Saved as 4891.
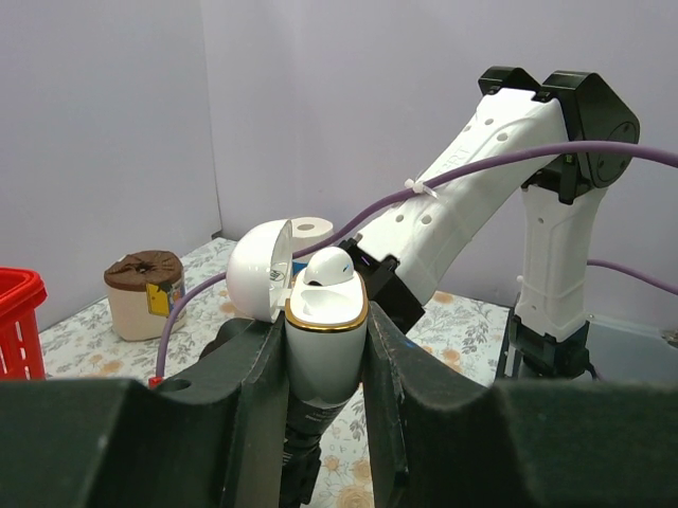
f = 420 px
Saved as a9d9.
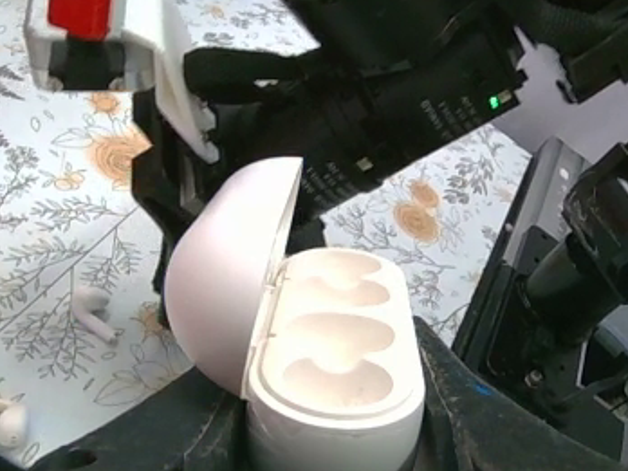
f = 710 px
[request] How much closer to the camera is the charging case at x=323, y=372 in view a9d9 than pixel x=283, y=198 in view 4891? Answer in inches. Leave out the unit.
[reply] 35.3
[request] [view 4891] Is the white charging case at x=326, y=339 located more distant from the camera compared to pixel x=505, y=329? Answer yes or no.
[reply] No
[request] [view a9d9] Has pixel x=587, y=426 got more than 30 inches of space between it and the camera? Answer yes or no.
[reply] No
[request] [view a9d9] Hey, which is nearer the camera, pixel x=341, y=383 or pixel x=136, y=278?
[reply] pixel x=341, y=383
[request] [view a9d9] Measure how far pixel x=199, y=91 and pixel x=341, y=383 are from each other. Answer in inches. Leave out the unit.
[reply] 7.5
